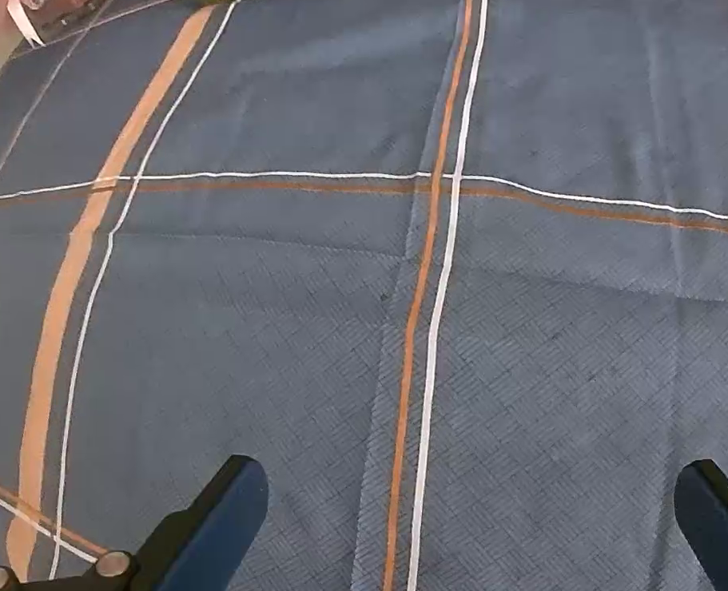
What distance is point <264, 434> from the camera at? About 20.5 centimeters
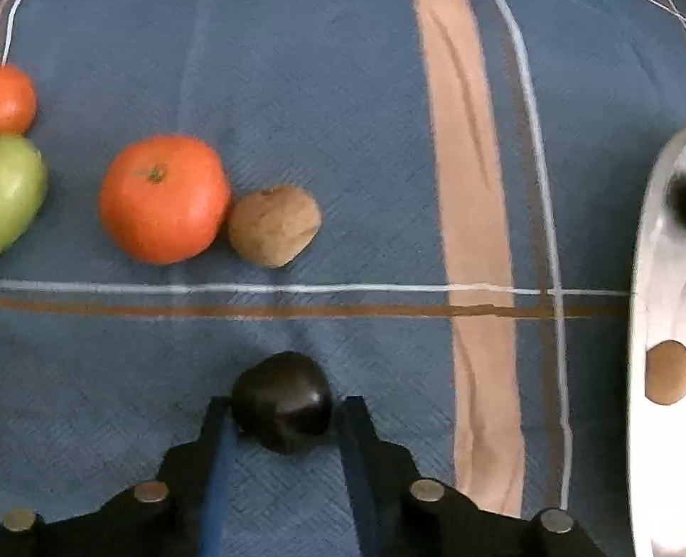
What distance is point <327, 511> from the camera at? About 12.4 centimeters
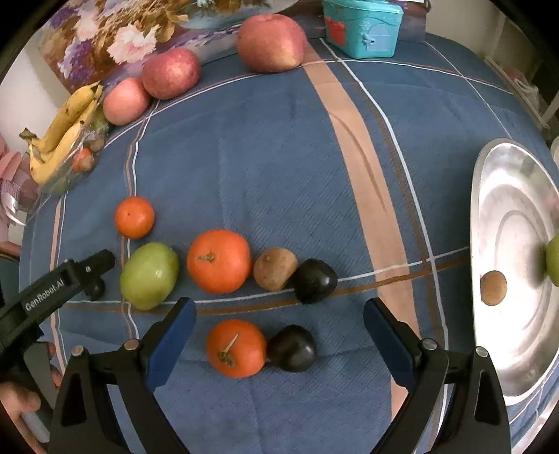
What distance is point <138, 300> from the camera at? About 12.1 centimeters
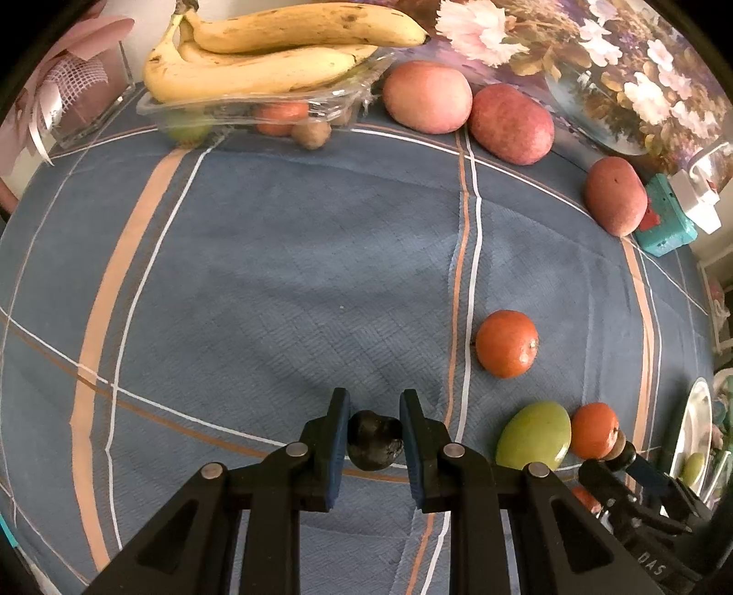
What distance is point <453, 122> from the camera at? About 17.6 centimeters
